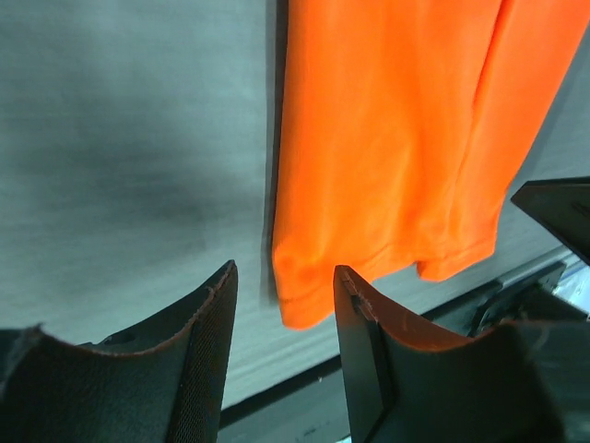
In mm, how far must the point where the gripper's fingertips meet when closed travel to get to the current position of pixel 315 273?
44

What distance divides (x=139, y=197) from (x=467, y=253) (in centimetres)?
23.1

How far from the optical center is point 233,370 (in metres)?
0.209

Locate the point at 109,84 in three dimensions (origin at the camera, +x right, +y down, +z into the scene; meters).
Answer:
(-0.057, -0.042, 0.110)

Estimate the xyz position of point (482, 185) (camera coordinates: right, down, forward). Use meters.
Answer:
(0.127, -0.026, 0.244)

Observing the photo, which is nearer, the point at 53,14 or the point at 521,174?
the point at 53,14

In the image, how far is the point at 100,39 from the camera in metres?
0.103

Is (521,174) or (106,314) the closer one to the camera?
(106,314)

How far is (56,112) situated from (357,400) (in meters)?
0.118

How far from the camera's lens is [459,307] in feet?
1.154

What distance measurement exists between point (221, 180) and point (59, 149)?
57 mm

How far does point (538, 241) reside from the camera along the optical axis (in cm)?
41.0

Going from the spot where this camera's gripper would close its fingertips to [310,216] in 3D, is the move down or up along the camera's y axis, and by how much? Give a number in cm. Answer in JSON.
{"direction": "up", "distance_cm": 2.2}

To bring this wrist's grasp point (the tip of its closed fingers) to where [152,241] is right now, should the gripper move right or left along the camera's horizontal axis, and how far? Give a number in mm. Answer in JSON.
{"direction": "left", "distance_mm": 53}

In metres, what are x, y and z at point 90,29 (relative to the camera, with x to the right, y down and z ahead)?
(-0.058, -0.055, 0.101)

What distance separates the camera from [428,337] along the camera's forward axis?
0.069 meters

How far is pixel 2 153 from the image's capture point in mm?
103

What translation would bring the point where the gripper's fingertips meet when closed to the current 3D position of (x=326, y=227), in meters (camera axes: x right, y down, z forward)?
(0.019, -0.016, 0.032)

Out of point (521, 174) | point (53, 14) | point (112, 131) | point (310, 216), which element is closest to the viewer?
point (53, 14)

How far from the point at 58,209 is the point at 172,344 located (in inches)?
3.26

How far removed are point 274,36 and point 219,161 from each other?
5.0 centimetres

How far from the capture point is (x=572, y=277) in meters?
0.531

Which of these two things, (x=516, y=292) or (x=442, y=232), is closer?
(x=442, y=232)

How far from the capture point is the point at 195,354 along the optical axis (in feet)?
0.252

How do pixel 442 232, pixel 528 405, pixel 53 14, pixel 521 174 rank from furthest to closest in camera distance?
pixel 521 174 → pixel 442 232 → pixel 53 14 → pixel 528 405

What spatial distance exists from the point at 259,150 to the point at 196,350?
0.305ft

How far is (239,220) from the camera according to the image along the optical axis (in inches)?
6.35
